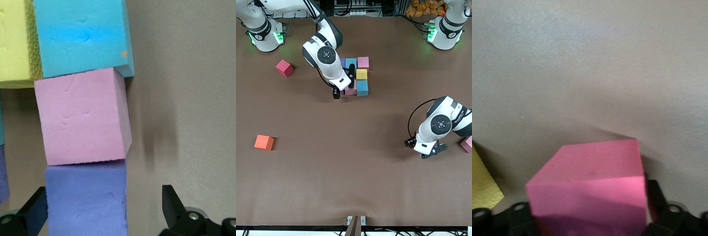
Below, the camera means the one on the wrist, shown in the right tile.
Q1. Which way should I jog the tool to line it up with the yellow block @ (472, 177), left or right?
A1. Left

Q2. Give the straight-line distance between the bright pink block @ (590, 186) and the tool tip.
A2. Roughly 8.0 cm

